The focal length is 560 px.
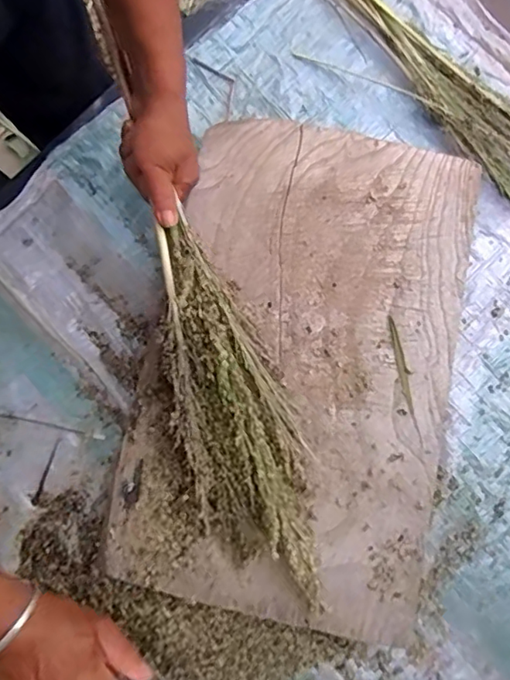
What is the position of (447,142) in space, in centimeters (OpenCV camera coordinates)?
(22.0, -22.6, 60.1)

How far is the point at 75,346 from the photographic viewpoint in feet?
2.03

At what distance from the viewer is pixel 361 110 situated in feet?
2.07

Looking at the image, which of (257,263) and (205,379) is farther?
(257,263)

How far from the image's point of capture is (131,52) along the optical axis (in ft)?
1.44

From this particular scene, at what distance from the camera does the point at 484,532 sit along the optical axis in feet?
1.89

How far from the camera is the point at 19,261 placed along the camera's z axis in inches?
24.47

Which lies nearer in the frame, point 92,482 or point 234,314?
point 234,314

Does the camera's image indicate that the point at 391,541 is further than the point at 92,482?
No

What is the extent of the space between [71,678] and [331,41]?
2.185ft

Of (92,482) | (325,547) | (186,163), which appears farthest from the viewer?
(92,482)

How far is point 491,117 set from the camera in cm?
58.9

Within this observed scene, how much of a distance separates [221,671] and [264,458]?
0.771ft

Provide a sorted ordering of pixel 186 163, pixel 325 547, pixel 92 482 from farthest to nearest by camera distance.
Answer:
pixel 92 482 > pixel 325 547 > pixel 186 163

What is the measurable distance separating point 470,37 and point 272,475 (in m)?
0.56

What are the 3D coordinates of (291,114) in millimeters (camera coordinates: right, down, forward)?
(43, -265, 628)

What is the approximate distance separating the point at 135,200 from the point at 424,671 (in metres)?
0.58

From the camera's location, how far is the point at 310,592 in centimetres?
50.4

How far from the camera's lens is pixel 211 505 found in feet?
1.71

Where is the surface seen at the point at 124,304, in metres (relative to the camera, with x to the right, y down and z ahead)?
(-0.141, -0.041, 0.624)

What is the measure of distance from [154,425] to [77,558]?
16.5 centimetres

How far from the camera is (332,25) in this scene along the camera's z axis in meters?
0.64

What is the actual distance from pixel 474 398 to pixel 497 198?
0.23 metres
